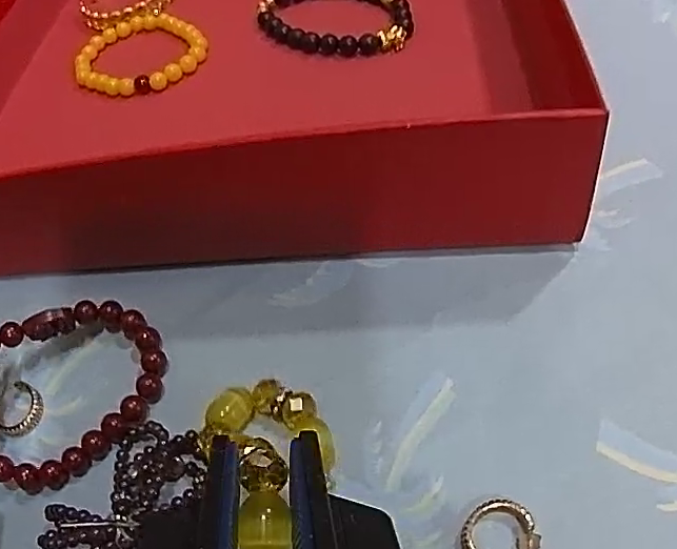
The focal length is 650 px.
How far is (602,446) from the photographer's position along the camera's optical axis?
151 mm

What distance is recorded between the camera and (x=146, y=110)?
253 millimetres

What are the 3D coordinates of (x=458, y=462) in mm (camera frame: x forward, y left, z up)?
(156, -30, -46)

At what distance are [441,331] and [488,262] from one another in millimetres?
27

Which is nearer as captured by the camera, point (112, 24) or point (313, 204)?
point (313, 204)

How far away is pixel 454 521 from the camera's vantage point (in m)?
0.15

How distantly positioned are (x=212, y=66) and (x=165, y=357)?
13.7cm

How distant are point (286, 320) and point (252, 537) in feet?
0.24

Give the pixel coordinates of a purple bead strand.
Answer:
(137, 485)

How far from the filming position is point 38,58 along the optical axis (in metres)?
0.30

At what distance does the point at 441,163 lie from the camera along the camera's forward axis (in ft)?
0.52

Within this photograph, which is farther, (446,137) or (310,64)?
(310,64)

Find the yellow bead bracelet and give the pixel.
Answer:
(263, 522)

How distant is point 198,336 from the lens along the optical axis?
0.19 meters

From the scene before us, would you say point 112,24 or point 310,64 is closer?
point 310,64

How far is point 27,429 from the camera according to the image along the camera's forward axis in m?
0.18

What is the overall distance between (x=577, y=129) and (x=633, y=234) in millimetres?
55

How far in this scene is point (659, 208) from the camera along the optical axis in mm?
189

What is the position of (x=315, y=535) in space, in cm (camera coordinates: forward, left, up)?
(8.6, 0.3, -3.6)
